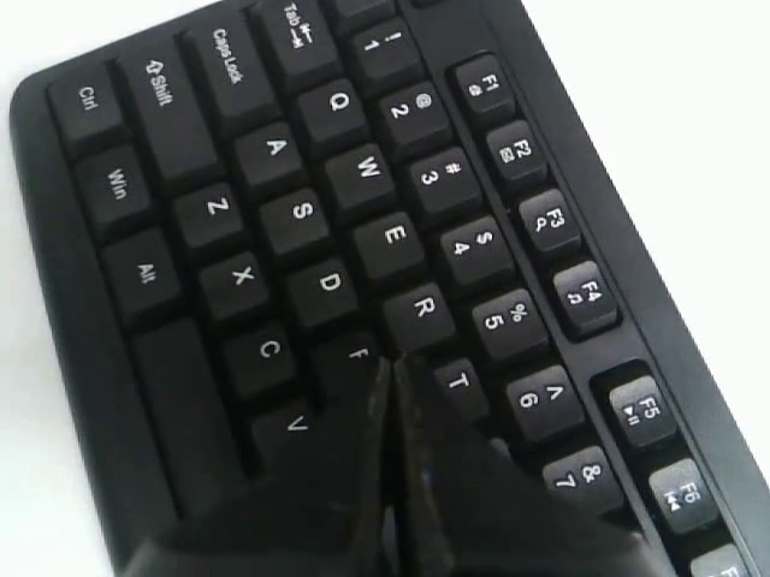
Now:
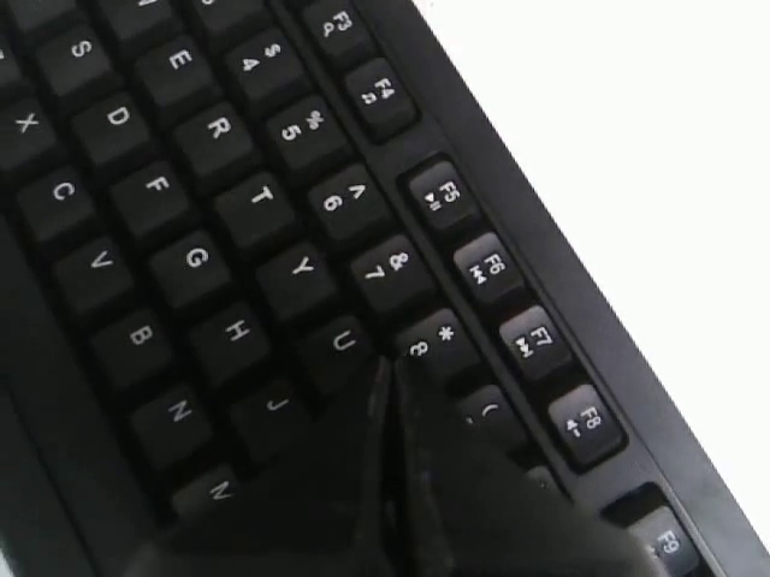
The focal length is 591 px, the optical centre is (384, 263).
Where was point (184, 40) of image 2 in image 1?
[400, 215]
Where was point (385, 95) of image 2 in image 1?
[592, 297]
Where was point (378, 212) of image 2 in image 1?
[574, 417]
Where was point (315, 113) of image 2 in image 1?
[520, 306]
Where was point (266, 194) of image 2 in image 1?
[463, 380]
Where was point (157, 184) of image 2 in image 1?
[358, 355]
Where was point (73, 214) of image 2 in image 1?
[276, 373]
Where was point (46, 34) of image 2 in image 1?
[268, 189]
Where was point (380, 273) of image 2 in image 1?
[571, 482]
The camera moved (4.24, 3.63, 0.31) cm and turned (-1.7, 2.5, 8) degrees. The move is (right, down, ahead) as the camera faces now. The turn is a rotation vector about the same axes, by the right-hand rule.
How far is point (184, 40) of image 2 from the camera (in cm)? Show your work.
Match in image 1: (400, 215)
Lens distortion: small
With the camera's turn undone = (400, 215) rotated by (1.7, -2.5, -8) degrees = (366, 197)
Parallax in x = 366 - 184 = 182 px
Pixels from centre = 366 - 384 = -18 px
Depth = (focal length · move right - pixels from centre · move ahead) / parallax = (591 · 4.24 - (-18) · 0.31) / 182 = (2505.84 - (-5.58)) / 182 = 2511.42 / 182 = 13.8 cm
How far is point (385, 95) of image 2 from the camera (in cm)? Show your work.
Match in image 1: (592, 297)
Lens distortion: small
With the camera's turn undone = (592, 297) rotated by (1.7, -2.5, -8) degrees = (565, 252)
Parallax in x = 565 - 385 = 180 px
Pixels from centre = 565 - 384 = 181 px
Depth = (focal length · move right - pixels from centre · move ahead) / parallax = (591 · 4.24 - 181 · 0.31) / 180 = (2505.84 - 56.11) / 180 = 2449.73 / 180 = 13.6 cm
